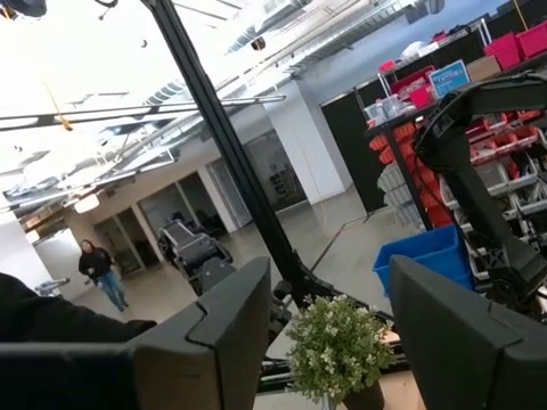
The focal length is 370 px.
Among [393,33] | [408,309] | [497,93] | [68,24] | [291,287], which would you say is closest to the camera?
[408,309]

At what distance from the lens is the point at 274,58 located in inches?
197.22

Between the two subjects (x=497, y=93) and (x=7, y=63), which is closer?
(x=497, y=93)

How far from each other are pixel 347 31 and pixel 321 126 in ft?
4.303

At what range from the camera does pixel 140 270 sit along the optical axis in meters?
5.487

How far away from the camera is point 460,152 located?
0.573m

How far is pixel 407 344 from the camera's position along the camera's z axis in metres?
0.089

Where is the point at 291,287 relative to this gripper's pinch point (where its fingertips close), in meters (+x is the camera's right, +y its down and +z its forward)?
(0.019, 0.141, 0.604)

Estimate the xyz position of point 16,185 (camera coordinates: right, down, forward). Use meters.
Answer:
(-3.399, -0.264, 5.028)

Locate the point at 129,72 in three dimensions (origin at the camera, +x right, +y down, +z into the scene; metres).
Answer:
(-1.576, -1.457, 4.117)

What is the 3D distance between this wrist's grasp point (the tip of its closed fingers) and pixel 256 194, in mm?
603

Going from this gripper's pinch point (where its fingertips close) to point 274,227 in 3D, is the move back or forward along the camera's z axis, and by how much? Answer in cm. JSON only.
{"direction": "forward", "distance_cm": 60.2}

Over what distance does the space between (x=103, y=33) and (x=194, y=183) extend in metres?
2.400

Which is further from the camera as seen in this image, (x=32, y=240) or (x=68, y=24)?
(x=32, y=240)

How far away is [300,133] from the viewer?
5.481 metres

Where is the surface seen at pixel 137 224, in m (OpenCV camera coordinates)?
(-1.953, 0.289, 5.403)

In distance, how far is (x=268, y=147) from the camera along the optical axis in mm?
5635

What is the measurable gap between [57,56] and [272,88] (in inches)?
113.90

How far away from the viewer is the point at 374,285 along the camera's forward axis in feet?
10.094

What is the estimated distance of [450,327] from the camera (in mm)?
69

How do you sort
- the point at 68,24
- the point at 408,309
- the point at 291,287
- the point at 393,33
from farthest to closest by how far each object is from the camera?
the point at 393,33
the point at 68,24
the point at 291,287
the point at 408,309

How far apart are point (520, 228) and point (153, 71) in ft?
13.201

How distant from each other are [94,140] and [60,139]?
1.327ft

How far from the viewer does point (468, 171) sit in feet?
1.891

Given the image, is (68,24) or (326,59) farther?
(326,59)

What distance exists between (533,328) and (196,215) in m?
5.523

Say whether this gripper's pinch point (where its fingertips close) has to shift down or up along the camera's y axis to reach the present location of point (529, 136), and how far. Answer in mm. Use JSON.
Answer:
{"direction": "up", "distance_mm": 390}
